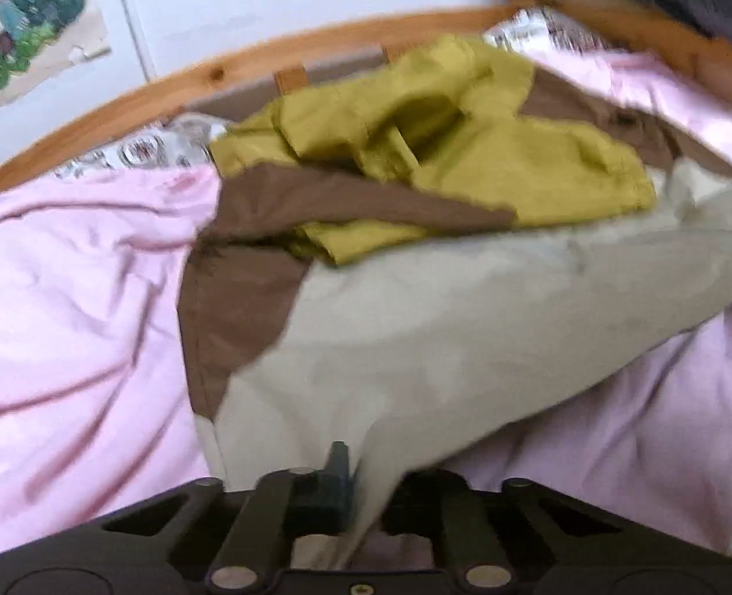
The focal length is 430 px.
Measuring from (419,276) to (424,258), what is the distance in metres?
0.026

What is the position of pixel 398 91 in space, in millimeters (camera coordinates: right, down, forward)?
(29, -189, 364)

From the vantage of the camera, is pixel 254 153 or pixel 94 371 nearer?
pixel 94 371

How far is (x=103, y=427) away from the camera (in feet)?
0.724

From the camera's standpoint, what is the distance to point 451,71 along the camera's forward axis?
1.193ft

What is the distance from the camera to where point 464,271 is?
0.323m

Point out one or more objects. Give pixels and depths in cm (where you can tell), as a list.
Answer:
- pink sheet (38, 354): 22.5 cm
- cartoon poster (9, 29)
- jacket (415, 319): 28.5 cm
- bed (26, 319): 23.8 cm

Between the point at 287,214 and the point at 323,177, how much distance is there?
0.211ft

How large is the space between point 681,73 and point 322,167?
2.009 feet

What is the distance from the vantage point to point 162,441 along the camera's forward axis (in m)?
0.215

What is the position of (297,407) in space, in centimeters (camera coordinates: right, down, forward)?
(-3.6, 5.7, 22.0)

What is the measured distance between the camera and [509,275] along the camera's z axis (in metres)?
0.309

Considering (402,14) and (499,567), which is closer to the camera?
(499,567)

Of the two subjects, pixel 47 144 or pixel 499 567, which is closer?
pixel 499 567

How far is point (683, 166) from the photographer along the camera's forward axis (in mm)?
340

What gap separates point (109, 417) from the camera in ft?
0.748

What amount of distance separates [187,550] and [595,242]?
350 mm

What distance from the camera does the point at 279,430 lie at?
208 mm
